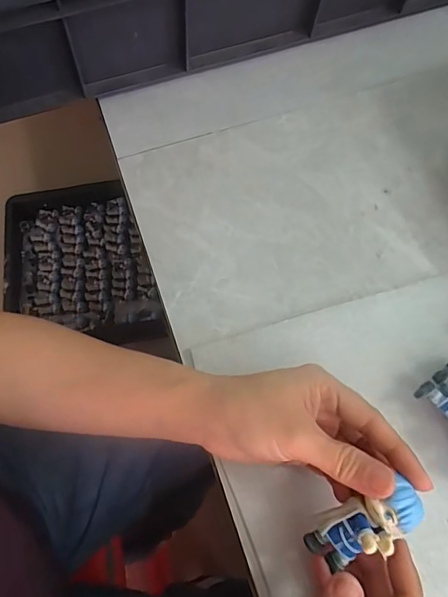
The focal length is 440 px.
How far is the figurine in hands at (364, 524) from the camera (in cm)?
22.5
